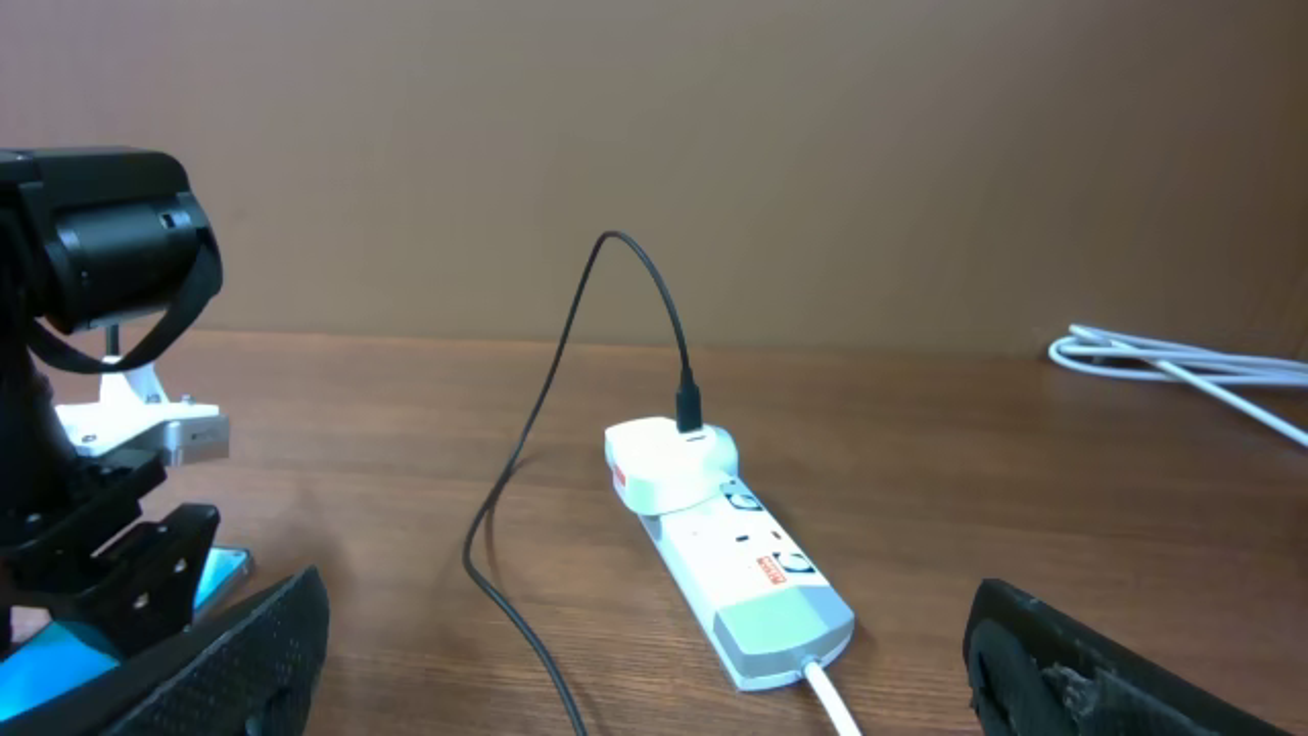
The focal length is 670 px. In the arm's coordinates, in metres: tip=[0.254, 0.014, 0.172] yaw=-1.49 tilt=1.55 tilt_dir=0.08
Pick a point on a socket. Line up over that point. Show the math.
Socket: pixel (730, 557)
Where the gripper would land: below the picture
Gap right in the picture ≈ 0.043 m
Gap up in the picture ≈ 0.193 m
Picture right, in the arm's axes = (cos(yaw), sin(yaw)) = (cos(-1.49), sin(-1.49)) = (0.081, -0.997)
Picture up, in the arm's axes = (-sin(yaw), cos(yaw)) = (0.997, 0.081)
Move = gap right × picture right + gap up × picture up = 0.043 × (0.081, -0.997) + 0.193 × (0.997, 0.081) = (0.196, -0.027) m
Target = tip + move = (0.254, 0.014) + (0.196, -0.027) = (0.450, -0.013) m
Distance to move = √(0.196² + (-0.027)²) = 0.198 m
Lined up to begin with (within 0.02 m)? 0.198 ≥ 0.02, so no
